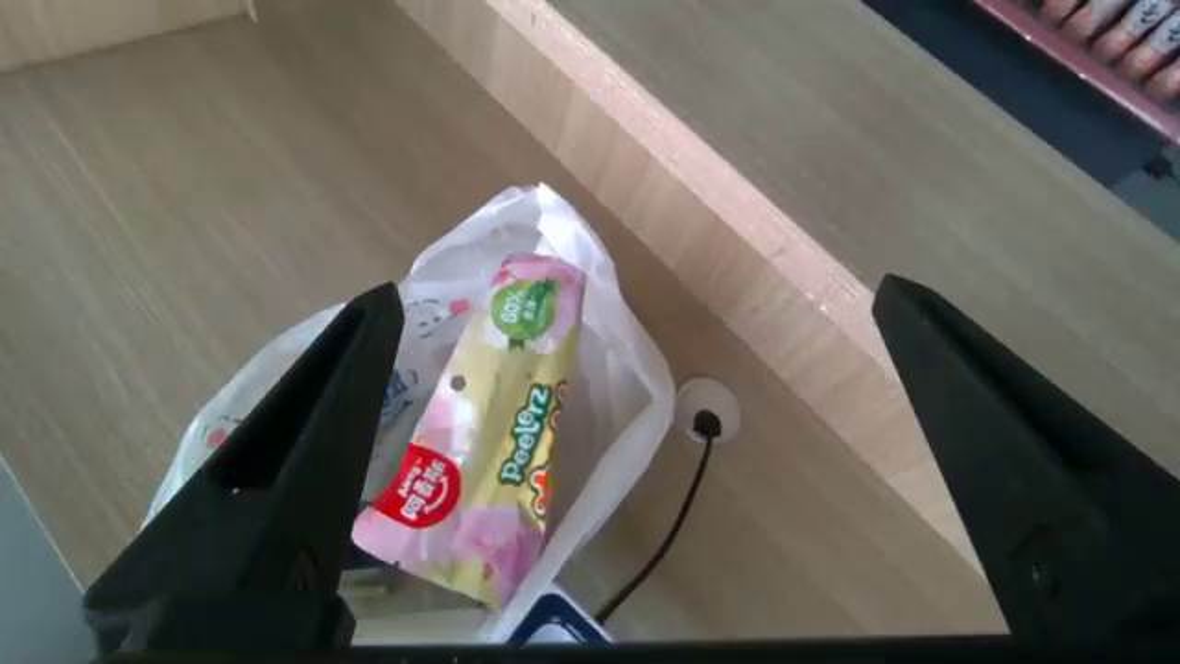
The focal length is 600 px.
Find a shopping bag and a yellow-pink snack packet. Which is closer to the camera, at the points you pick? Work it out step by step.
Shopping bag: pixel (461, 277), depth ≈ 40.5 cm
Yellow-pink snack packet: pixel (489, 443), depth ≈ 28.9 cm
Comparison: 28.9 < 40.5
Answer: yellow-pink snack packet
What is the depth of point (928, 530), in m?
0.481
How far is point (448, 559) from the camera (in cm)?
27.6
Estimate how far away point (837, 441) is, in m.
0.501
